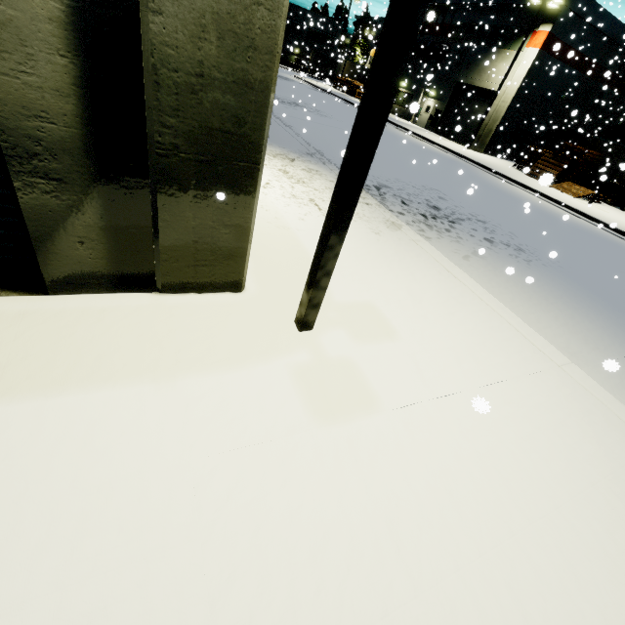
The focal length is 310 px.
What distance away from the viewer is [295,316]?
150 inches

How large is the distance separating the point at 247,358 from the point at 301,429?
884 mm

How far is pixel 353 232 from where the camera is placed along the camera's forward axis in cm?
633

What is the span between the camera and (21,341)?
2643 millimetres

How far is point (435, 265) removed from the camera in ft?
20.2

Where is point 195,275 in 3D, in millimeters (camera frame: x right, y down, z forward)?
(-1315, -413, 3521)

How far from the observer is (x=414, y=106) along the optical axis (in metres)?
4.37

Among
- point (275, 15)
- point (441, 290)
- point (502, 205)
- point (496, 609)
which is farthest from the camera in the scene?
point (502, 205)

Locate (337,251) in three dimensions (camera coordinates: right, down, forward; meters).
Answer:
(0.24, -0.59, 3.04)

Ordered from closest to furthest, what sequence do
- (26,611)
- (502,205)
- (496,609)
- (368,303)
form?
1. (26,611)
2. (496,609)
3. (368,303)
4. (502,205)

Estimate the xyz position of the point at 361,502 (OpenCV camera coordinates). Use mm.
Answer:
(373, 1435, 2361)

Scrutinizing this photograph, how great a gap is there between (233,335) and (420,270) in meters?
3.91

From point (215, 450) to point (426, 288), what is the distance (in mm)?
4211

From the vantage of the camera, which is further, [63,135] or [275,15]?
[63,135]

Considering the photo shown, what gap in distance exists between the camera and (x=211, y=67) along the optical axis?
2.38m

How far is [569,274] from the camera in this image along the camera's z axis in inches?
347

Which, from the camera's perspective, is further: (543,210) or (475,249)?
(543,210)

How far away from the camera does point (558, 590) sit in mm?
2250

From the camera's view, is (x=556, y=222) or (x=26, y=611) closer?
(x=26, y=611)

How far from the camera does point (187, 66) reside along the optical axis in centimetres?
232

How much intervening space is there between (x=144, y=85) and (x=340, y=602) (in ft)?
12.7

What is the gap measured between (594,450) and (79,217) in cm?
576

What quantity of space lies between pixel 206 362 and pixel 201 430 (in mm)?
692
